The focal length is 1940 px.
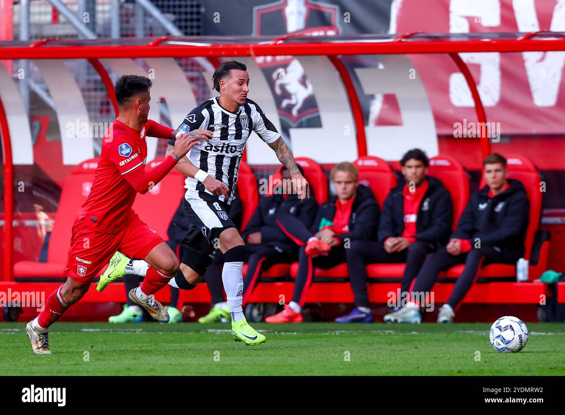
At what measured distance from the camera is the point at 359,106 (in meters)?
17.0

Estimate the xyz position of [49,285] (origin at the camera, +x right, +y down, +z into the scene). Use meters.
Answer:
(-1.97, 0.66, 16.41)

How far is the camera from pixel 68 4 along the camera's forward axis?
20.4 m

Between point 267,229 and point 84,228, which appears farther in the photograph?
point 267,229

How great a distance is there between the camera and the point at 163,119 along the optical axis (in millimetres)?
18141

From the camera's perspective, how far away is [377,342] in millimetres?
12078

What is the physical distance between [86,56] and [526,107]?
4.22 meters

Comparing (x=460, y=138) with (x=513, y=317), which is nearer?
(x=513, y=317)

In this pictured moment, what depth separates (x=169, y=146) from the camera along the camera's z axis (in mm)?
11586

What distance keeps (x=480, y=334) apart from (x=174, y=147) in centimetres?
389

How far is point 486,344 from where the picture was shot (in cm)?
1166

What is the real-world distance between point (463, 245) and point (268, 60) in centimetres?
386

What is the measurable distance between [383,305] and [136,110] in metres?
7.07

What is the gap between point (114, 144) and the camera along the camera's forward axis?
10344mm

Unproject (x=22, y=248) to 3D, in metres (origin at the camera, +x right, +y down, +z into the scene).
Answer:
(-2.41, 0.38, 18.05)

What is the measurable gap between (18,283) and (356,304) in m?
2.98

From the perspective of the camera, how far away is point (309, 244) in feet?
51.1

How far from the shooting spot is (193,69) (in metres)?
18.0

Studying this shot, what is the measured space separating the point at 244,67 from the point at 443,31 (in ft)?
22.8

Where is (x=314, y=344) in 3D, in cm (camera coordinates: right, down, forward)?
(20, 84, 1188)
